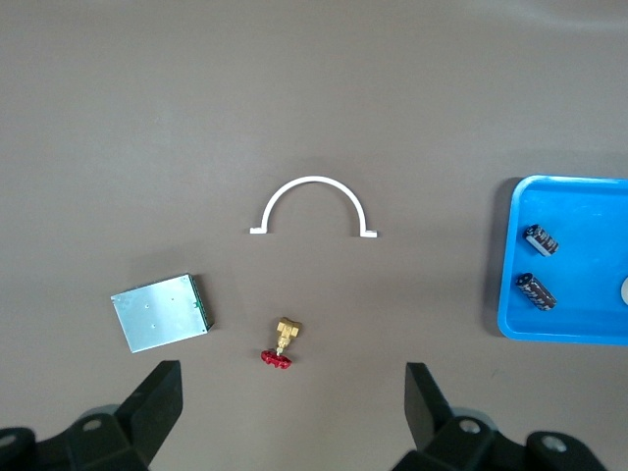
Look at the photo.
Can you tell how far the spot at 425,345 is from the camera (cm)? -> 64.0 cm.
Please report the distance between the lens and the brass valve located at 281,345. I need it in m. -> 0.614 m.
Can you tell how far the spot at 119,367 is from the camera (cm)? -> 64.5 cm.
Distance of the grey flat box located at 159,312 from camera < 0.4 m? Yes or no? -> No.
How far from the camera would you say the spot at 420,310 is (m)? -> 0.632 m.
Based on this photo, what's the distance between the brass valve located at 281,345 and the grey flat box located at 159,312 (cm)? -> 19.9 cm.
